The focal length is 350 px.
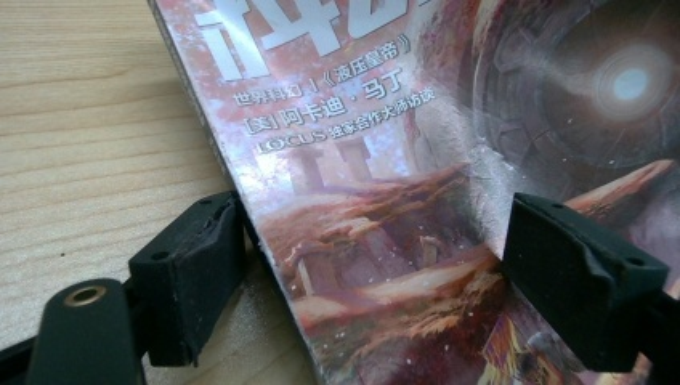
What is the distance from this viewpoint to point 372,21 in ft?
0.344

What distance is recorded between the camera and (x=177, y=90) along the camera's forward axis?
0.135 m

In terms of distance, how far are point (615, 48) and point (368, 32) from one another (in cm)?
7.0

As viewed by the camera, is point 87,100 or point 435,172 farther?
point 87,100

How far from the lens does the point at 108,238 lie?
96mm

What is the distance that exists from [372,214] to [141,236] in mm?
66

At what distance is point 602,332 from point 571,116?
0.226 feet

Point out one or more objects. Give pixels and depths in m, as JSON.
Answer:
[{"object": "bare table", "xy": [87, 137], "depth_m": 0.113}, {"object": "magazine", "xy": [416, 199], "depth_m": 0.095}]

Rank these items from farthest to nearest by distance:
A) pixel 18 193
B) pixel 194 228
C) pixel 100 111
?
1. pixel 100 111
2. pixel 18 193
3. pixel 194 228

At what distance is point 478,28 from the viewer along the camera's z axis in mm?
109

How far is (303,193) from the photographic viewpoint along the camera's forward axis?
8.7 centimetres

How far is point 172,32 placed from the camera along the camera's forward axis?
91 mm

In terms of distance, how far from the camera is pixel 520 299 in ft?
0.290

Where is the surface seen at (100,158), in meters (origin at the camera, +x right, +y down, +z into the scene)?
(-0.076, -0.011, 0.110)

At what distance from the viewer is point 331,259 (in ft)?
0.264

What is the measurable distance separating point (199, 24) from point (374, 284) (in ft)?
0.273

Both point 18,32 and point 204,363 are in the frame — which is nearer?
point 204,363

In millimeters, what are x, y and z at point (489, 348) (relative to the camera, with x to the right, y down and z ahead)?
(36, 37, 82)
